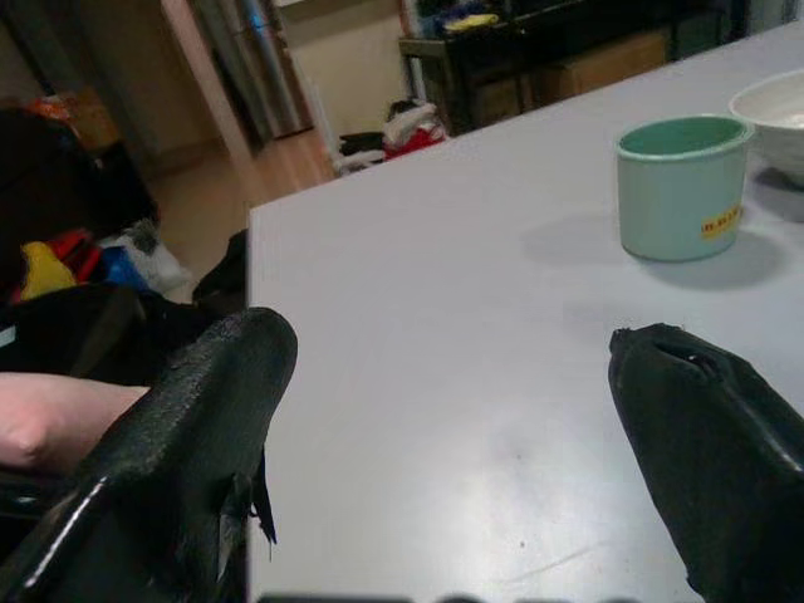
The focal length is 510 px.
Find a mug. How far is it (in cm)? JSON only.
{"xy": [681, 187], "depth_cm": 33.0}
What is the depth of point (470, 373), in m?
0.329
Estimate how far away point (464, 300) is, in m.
0.396
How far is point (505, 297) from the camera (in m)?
0.386
